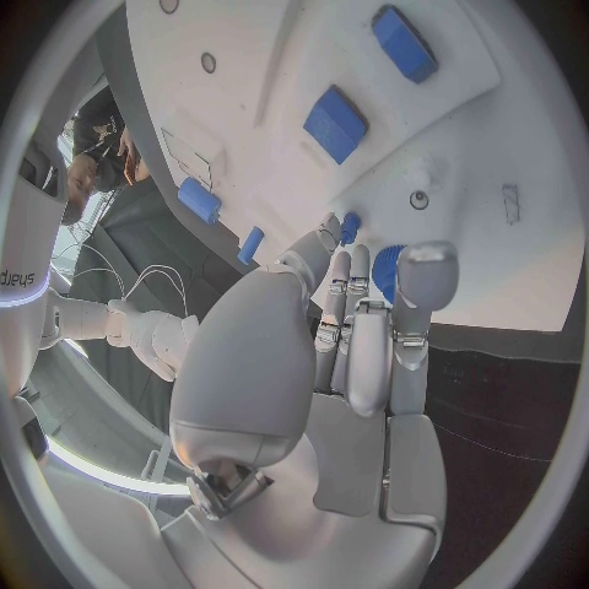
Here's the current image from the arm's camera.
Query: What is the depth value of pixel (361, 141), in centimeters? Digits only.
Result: 6
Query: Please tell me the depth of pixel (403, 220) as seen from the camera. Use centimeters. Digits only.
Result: 9
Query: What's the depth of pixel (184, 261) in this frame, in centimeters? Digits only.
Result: 117
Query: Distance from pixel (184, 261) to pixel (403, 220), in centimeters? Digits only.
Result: 148
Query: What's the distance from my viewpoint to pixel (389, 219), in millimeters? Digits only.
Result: 96
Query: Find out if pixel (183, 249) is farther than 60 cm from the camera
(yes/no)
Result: Yes.
